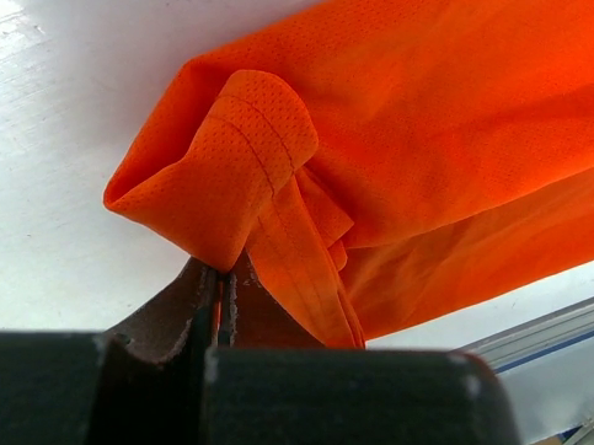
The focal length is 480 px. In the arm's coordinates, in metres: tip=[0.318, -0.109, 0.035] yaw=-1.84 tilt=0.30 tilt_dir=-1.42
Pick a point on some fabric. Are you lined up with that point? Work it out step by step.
Fabric: at (415, 149)
Spot straight below the gripper: (209, 196)
Gap right in the image ≈ 0.070 m
Gap up in the image ≈ 0.015 m
Image right, in the arm's axes = (cos(yaw), sin(yaw)) = (cos(-1.84), sin(-1.84)) = (-0.266, -0.964)
Image up, in the arm's axes = (-sin(yaw), cos(yaw)) = (0.964, -0.266)
Move = gap right × image right + gap up × image up = 0.070 × (-0.266, -0.964) + 0.015 × (0.964, -0.266) = (-0.004, -0.071) m
Target = tip + move = (0.318, -0.109) + (-0.004, -0.071) = (0.314, -0.180) m
Length of the move = √((-0.004)² + (-0.071)²) = 0.071 m
Lined up (within 0.02 m)? 0.071 ≥ 0.02, so no
